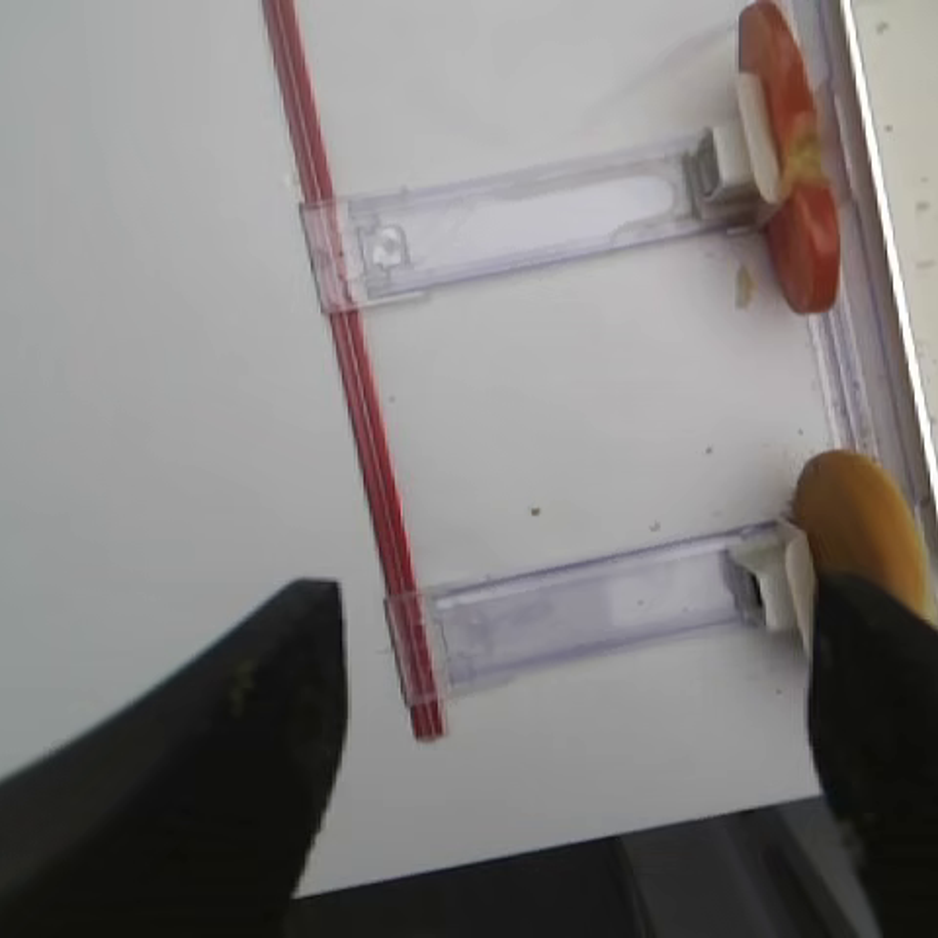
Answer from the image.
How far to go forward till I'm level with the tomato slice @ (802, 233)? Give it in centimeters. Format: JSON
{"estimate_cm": 17.9}
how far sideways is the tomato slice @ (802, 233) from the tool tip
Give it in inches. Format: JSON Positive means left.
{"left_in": -2.7}
